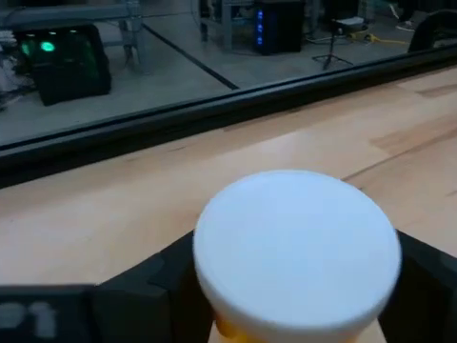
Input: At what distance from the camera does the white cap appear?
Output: About 6.4 centimetres.
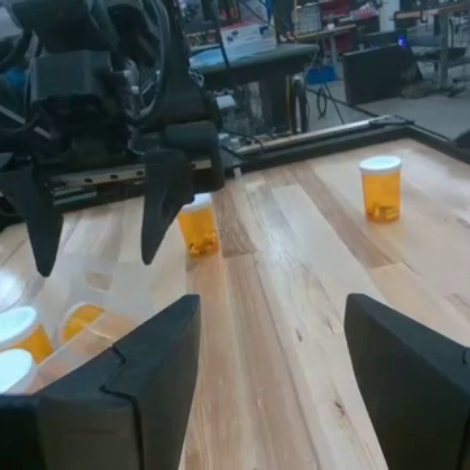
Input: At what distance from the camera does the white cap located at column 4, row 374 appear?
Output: About 25.2 centimetres.
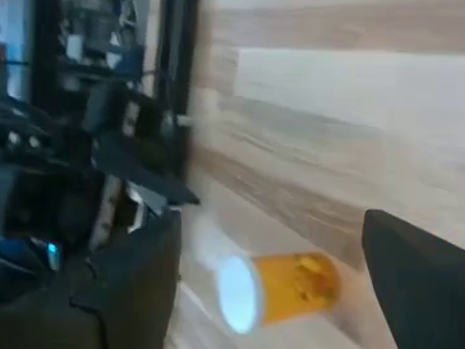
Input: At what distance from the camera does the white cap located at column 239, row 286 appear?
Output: About 24.6 centimetres.
